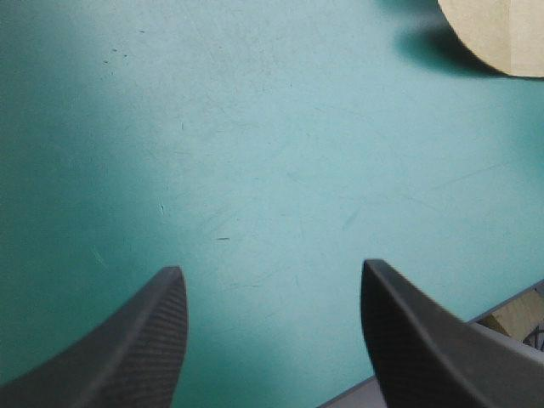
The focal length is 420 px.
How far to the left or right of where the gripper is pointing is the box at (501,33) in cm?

19.7 cm to the right, more or less.

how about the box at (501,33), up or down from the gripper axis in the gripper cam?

Head up to aim at the box at (501,33).

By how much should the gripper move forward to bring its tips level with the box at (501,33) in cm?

Roughly 27.6 cm ahead of the tips.

